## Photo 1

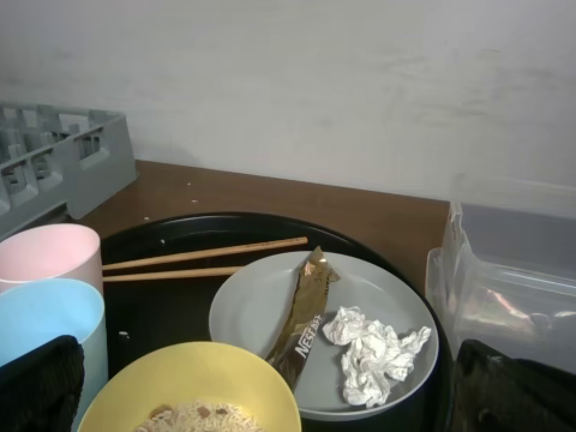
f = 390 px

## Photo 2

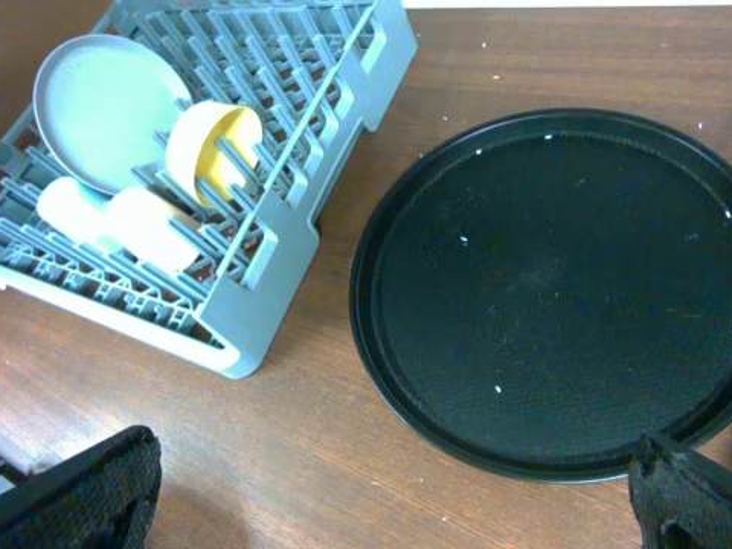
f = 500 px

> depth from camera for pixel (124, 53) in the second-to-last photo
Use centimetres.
60.9
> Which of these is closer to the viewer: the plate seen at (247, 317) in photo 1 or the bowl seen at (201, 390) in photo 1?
bowl
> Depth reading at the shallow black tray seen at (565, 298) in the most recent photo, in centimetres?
42.6
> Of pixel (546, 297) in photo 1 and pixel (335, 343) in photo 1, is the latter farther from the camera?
yes
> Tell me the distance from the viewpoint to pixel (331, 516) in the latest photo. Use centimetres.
41.5
